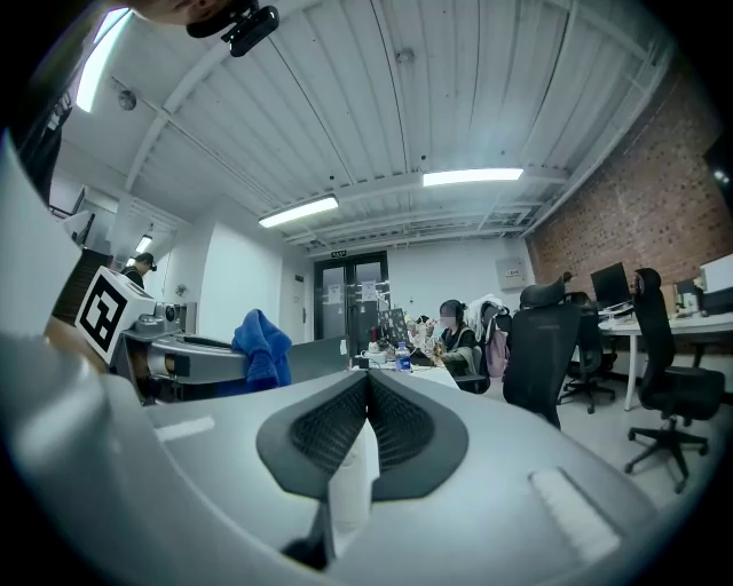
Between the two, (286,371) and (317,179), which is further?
(317,179)

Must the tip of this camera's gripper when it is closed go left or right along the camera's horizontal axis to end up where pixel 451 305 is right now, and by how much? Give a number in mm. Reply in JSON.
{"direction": "right", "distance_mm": 773}

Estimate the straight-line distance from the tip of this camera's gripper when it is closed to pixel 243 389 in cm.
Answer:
12.4

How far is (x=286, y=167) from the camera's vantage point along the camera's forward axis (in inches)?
69.30

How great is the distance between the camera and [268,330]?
184mm

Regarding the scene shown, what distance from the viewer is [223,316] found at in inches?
74.42

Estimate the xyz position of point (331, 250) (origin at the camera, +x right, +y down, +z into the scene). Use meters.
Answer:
(-0.801, -0.818, 3.794)

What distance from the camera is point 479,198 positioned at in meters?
2.34

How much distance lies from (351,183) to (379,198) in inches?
20.33

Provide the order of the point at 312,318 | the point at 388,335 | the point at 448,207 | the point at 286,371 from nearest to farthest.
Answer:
the point at 286,371
the point at 388,335
the point at 448,207
the point at 312,318

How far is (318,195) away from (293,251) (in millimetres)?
1604

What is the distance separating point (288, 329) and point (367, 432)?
318.3 centimetres

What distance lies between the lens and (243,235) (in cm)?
226.6

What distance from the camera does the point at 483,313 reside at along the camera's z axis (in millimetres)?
1369

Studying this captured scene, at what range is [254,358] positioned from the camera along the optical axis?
13.3cm

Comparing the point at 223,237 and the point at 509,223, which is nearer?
the point at 223,237

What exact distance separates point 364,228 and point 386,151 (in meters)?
1.38

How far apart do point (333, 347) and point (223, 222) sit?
8.048 feet

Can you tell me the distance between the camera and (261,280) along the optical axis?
2.61 m

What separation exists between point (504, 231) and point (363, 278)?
315.1cm

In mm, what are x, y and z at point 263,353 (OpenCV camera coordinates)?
(-92, 59, 136)

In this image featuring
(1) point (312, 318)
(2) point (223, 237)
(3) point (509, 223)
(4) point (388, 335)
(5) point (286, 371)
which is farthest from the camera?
(1) point (312, 318)

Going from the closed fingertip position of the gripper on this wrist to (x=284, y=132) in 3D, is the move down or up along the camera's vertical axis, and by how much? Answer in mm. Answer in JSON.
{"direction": "up", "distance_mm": 1601}

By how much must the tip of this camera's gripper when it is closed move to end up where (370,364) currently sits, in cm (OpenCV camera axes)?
(2.7, 45.9, 97.8)

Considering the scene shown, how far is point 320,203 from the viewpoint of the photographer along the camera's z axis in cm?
185.3

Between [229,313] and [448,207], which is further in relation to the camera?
[448,207]

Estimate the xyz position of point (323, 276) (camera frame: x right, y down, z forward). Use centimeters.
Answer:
(-108.9, -25.5, 423.5)
